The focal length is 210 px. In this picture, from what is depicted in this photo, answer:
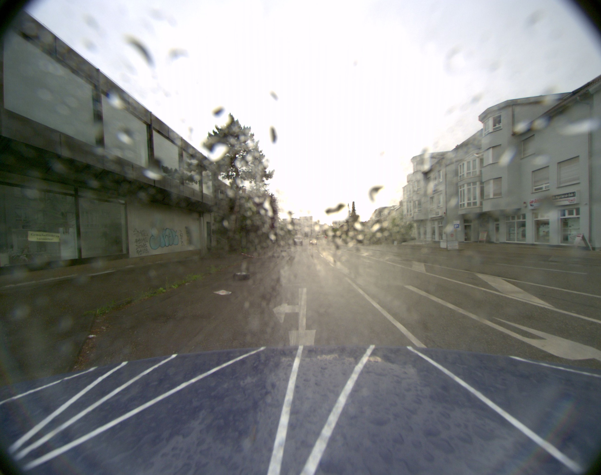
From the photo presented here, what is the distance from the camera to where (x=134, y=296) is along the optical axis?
5770 mm

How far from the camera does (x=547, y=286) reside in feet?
19.9

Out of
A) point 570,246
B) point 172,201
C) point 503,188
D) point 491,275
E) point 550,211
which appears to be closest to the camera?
point 491,275

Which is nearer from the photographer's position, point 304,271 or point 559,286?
point 559,286

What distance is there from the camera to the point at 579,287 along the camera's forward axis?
5.86 m

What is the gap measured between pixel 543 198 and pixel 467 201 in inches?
229

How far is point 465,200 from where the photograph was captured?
2282 cm

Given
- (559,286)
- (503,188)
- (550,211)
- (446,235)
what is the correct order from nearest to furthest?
1. (559,286)
2. (550,211)
3. (503,188)
4. (446,235)

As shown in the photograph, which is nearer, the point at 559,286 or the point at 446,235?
the point at 559,286

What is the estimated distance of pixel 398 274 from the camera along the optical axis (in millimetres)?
8905

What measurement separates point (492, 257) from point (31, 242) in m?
21.0

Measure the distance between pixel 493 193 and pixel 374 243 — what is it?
22.4m

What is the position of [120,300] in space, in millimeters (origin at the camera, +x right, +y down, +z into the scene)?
(-4700, 1570, 5466)

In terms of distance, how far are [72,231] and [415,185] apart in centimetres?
3468

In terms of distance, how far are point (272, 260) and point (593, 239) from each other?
19.8 m

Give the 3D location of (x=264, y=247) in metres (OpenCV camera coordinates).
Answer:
(-5.46, 1.17, 30.72)

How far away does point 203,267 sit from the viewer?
11.6m

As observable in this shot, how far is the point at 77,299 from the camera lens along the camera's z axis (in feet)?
18.1

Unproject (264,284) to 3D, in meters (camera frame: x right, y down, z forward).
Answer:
(-1.36, 1.64, 7.74)

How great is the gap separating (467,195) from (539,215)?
19.2 feet

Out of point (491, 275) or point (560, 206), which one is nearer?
point (491, 275)

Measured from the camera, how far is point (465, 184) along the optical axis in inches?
850

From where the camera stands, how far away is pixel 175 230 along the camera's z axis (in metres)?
13.8
